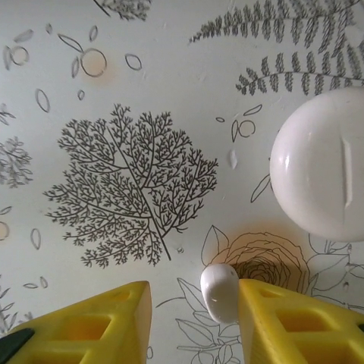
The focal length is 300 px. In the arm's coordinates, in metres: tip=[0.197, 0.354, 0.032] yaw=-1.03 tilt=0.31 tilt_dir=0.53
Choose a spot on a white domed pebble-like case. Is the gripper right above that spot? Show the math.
White domed pebble-like case: pixel (348, 162)
Where the gripper would land: (193, 268)
Offset right in the image ≈ 0.044 m
Offset up in the image ≈ 0.041 m
Image right, in the arm's axes = (cos(yaw), sin(yaw)) = (cos(-1.03), sin(-1.03)) = (0.515, -0.857)
Image up, in the arm's axes = (-sin(yaw), cos(yaw)) = (0.857, 0.515)
Move = offset right × image right + offset up × image up = 0.044 × (0.515, -0.857) + 0.041 × (0.857, 0.515) = (0.058, -0.017) m
Goal = tip + move = (0.197, 0.354) + (0.058, -0.017) = (0.255, 0.337) m
Length of the move = √(0.058² + (-0.017)²) = 0.060 m
Lined up (within 0.02 m)? 0.060 ≥ 0.02, so no
